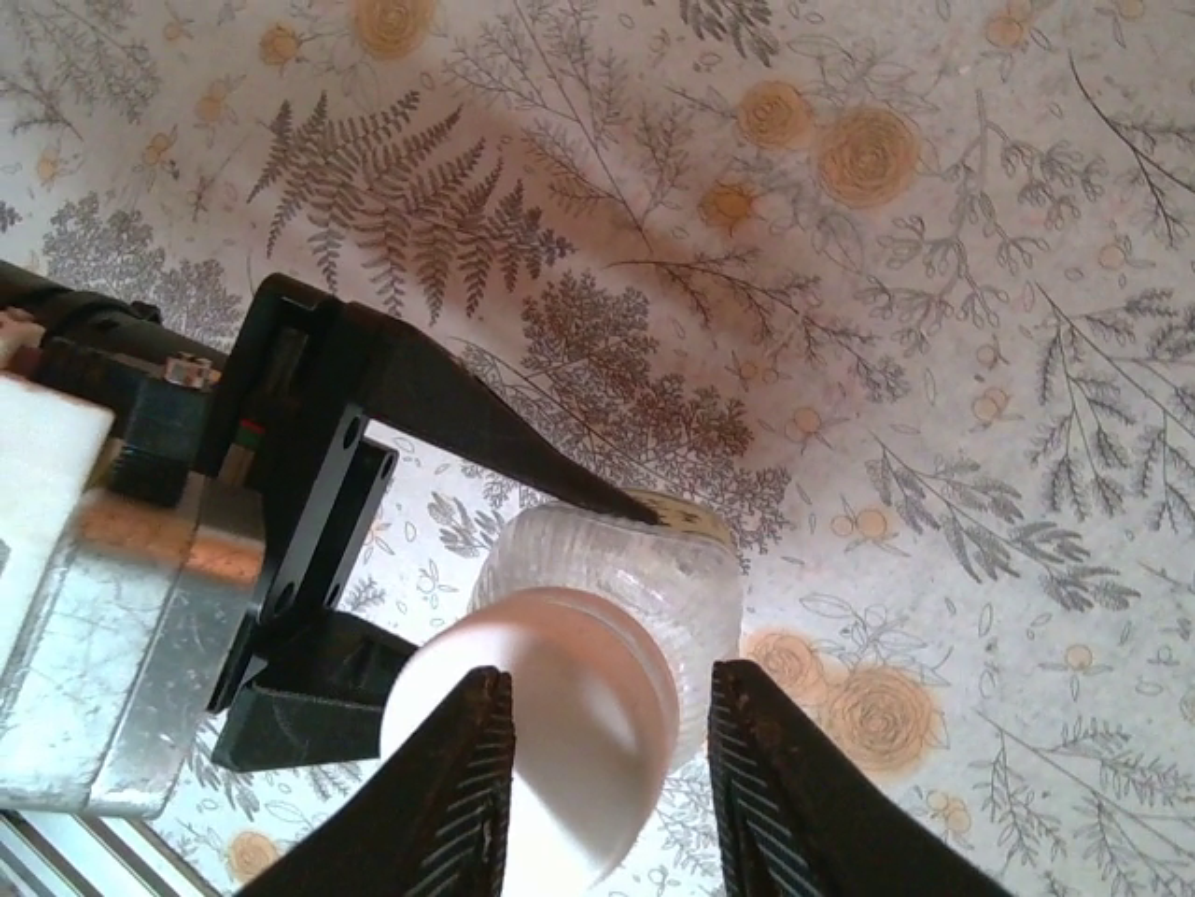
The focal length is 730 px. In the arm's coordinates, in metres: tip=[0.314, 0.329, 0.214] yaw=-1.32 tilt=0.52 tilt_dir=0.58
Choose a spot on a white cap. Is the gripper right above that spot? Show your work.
White cap: at (594, 692)
Going straight down, the gripper lands at: (668, 606)
Gap right in the picture ≈ -0.008 m
Gap up in the picture ≈ -0.007 m
Picture right, in the arm's axes = (cos(yaw), sin(yaw)) = (cos(-1.32), sin(-1.32)) = (0.248, -0.969)
Picture up, in the arm's axes = (-sin(yaw), cos(yaw)) = (0.969, 0.248)
Move = gap right · picture right + gap up · picture up = -0.008 · (0.248, -0.969) + (-0.007) · (0.969, 0.248) = (-0.009, 0.006) m
New position = tip + move = (0.314, 0.329) + (-0.009, 0.006) = (0.305, 0.335) m
Length of the move = √((-0.009)² + 0.006²) = 0.011 m
Lined up (within 0.02 m)? 0.011 < 0.02, so yes
